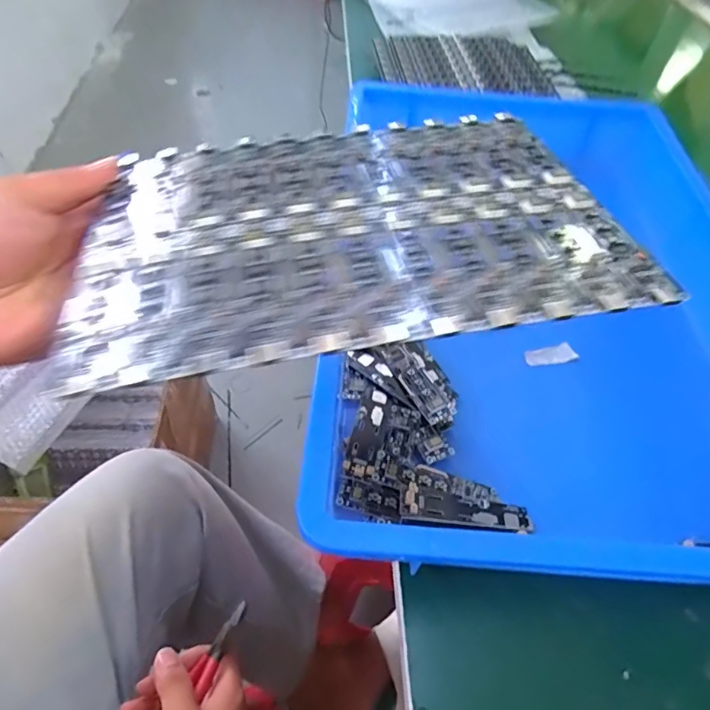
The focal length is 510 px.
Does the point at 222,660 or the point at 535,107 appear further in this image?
the point at 535,107

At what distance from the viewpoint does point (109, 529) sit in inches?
20.17

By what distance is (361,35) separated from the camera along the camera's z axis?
3.478ft

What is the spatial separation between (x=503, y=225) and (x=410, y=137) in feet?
0.331

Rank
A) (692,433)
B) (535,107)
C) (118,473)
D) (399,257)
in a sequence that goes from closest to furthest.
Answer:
(399,257) → (692,433) → (118,473) → (535,107)

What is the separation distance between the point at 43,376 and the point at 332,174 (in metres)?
0.800

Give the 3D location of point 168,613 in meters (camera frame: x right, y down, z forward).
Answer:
(-0.194, 0.270, 0.532)

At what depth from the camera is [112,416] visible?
1033 millimetres

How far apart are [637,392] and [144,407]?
3.006 feet

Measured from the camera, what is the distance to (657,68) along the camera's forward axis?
53.06 inches

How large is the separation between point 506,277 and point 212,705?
0.393 m

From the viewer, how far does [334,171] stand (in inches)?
11.17

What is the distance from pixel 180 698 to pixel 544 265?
38.2cm

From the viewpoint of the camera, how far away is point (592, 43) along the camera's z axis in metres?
2.148

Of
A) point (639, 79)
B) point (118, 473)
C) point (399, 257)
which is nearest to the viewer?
point (399, 257)

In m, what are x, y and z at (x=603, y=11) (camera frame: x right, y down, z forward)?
(0.988, -1.363, 2.026)

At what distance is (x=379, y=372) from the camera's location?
1.373 ft

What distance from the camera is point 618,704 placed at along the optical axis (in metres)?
0.297

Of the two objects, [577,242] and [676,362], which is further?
[676,362]

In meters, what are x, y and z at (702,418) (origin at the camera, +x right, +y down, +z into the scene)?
(0.281, 0.051, 0.412)

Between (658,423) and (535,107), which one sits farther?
(535,107)

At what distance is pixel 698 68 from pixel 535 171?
4.643ft

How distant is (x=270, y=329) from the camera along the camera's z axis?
0.662 feet
